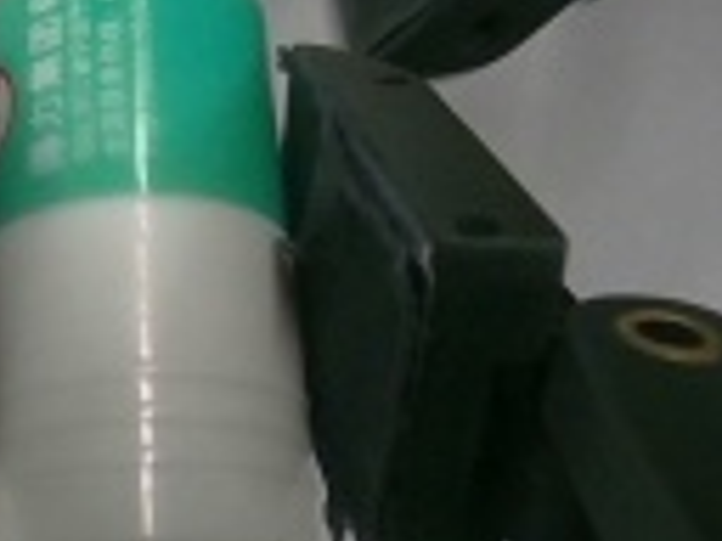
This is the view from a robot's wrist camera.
**From pixel <521, 284>, how far is pixel <617, 515>? Answer in centimeters.**
1.3 centimeters

**Estimate depth: pixel <239, 532>.
Options: 7.6 centimeters | 21.2 centimeters | 10.7 centimeters | 15.0 centimeters**
7.6 centimeters

**Quick check: how far is pixel <183, 81> from pixel <454, 64>?
Options: 10.8 centimeters | 3.6 centimeters | 6.2 centimeters**
3.6 centimeters

**Checking: how far is pixel <617, 515> from my camera right now?
Options: 2.7 centimeters | 4.3 centimeters | 6.8 centimeters | 10.8 centimeters**
6.8 centimeters

